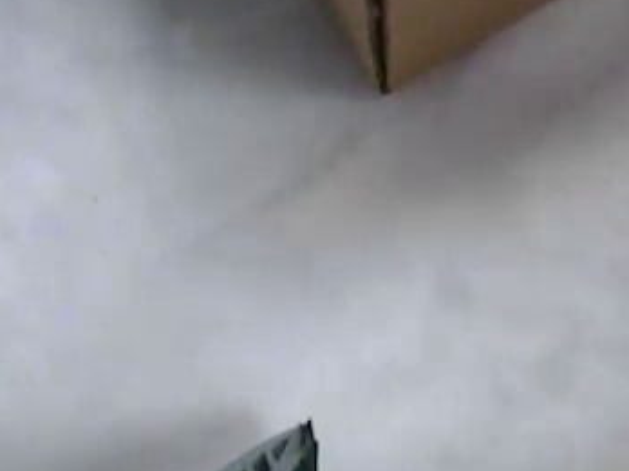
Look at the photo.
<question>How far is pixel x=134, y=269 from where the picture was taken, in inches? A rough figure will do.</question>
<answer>Roughly 6 in from the viewpoint.</answer>
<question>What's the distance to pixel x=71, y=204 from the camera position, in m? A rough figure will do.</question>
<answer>I'd say 0.15 m.</answer>
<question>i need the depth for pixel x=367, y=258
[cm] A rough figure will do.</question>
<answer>14 cm or so.</answer>
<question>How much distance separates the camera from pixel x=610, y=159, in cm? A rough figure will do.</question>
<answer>14 cm.</answer>
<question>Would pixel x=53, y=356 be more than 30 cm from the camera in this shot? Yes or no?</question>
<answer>No</answer>
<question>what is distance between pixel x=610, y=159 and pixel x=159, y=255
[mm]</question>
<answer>Somewhere around 81 mm.</answer>
